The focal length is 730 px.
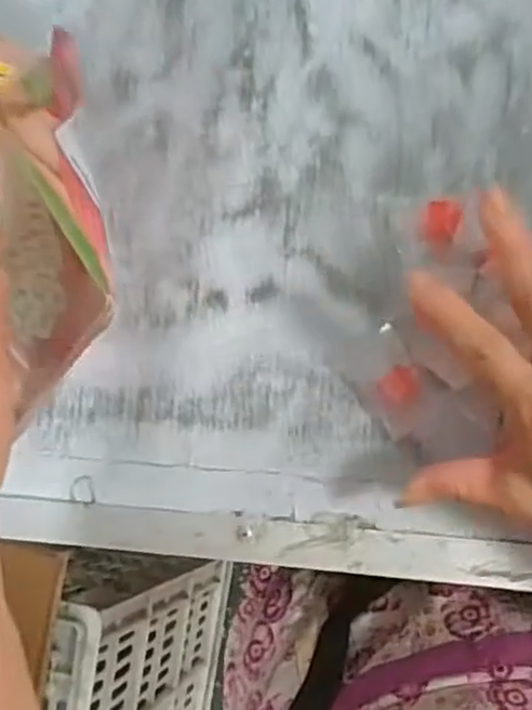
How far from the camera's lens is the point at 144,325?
433 millimetres

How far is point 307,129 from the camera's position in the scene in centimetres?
42.8

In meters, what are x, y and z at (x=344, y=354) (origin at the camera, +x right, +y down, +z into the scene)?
(0.044, 0.001, 0.401)

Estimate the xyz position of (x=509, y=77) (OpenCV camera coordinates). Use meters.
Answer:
(0.134, -0.149, 0.406)

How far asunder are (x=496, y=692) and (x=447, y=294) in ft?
0.65

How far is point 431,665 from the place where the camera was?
14.61 inches

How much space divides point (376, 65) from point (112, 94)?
15.5cm

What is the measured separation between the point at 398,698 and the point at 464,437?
0.14 m

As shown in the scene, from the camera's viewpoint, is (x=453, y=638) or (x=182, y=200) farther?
(x=182, y=200)

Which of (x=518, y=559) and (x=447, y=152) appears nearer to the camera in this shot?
(x=518, y=559)

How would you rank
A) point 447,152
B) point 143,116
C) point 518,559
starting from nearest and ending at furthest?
point 518,559
point 447,152
point 143,116

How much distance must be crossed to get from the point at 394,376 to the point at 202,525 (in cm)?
13.6

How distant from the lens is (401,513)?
0.38 metres

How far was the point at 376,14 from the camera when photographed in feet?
1.40

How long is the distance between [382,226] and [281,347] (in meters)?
0.09

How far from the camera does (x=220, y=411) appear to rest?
416 millimetres

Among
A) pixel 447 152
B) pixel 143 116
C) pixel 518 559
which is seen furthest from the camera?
pixel 143 116

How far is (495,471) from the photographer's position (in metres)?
0.33

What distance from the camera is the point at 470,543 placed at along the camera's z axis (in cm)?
37.0

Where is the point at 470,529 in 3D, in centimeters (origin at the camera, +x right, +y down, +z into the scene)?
(10.9, 9.3, 37.0)

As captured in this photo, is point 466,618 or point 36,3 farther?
point 36,3

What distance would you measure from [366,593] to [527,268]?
0.774 ft

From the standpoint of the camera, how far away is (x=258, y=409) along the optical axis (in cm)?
41.1
